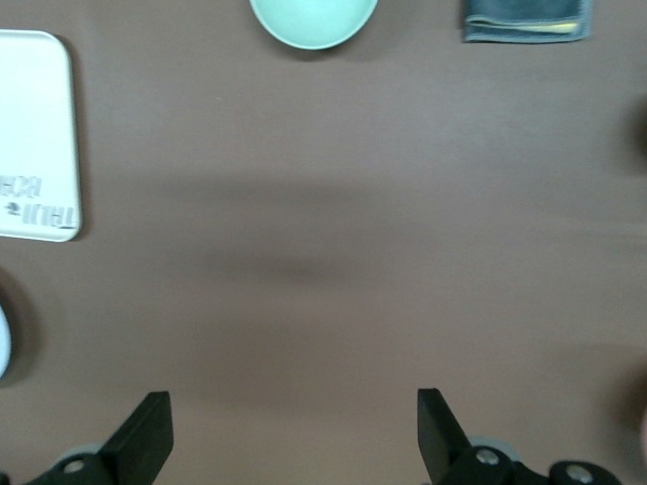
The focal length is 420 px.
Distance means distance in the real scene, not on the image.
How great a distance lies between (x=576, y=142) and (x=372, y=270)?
27.0 cm

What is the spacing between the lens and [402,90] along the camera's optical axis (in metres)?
0.471

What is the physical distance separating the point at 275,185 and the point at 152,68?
0.680 feet

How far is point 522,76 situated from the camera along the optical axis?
1.476ft

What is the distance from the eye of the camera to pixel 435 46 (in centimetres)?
45.7

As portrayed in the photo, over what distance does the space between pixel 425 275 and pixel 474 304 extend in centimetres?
7.0

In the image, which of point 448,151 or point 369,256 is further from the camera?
point 369,256

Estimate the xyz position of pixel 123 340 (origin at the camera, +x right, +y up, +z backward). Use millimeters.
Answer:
(-289, -142, -600)

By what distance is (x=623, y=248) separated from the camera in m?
0.472

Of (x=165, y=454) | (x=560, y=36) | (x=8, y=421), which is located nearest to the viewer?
(x=165, y=454)

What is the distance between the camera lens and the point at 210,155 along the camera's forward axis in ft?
1.712

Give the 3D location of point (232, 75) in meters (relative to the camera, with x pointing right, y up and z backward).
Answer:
(-0.108, 0.199, -0.497)

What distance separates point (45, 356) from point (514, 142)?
0.716 metres

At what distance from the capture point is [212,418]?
60.6cm

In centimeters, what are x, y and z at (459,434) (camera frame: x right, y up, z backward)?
(3.8, -5.4, -11.6)

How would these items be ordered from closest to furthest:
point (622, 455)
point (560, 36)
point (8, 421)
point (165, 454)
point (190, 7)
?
point (165, 454), point (560, 36), point (190, 7), point (622, 455), point (8, 421)

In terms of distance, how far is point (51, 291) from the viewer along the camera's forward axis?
60.1 centimetres

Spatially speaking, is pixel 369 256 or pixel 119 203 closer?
pixel 369 256

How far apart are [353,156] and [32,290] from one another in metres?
0.504

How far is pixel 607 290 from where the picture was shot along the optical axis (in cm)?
48.4

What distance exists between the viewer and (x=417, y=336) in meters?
0.532

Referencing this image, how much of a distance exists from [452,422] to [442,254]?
0.398 m

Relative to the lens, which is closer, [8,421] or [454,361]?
[454,361]
